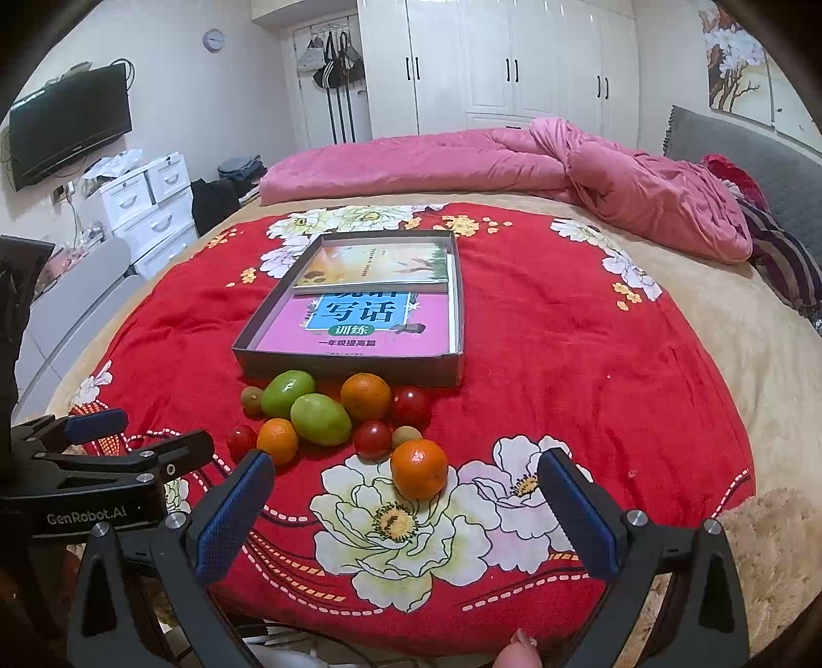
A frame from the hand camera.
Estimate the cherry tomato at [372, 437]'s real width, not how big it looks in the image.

approximately 31 millimeters

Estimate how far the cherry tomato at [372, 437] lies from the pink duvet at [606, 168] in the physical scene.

approximately 712 millimeters

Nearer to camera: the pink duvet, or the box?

the box

